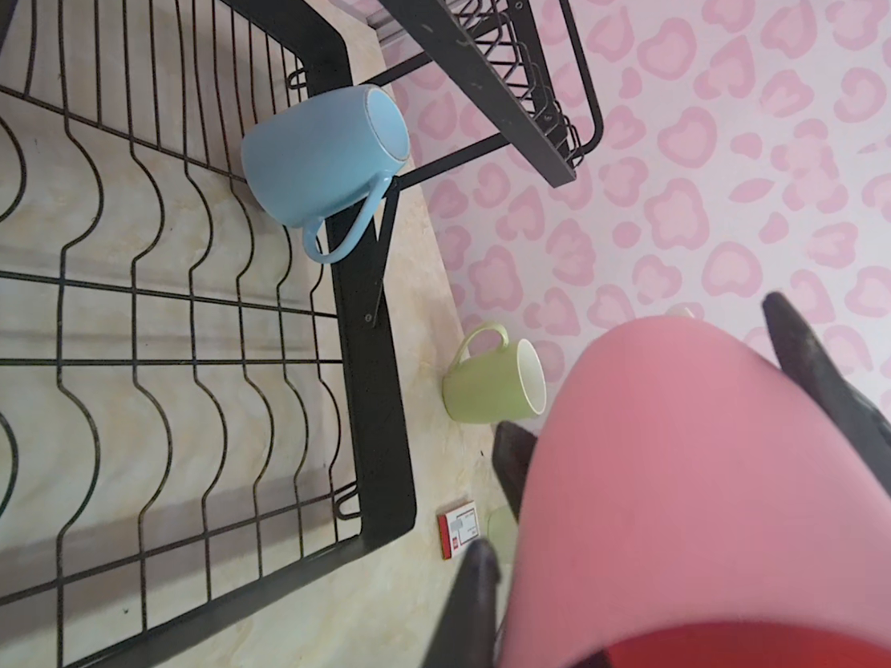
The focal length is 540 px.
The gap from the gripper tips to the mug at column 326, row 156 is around 339 millimetres.
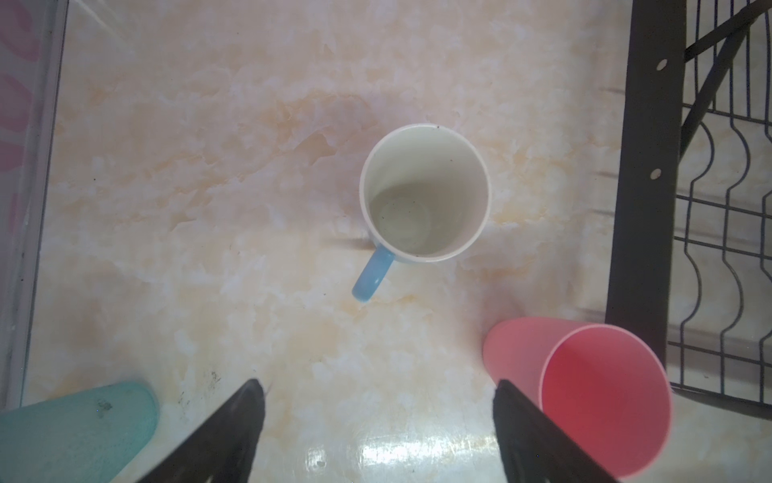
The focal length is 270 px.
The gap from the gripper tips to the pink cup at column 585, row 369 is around 195 millimetres.
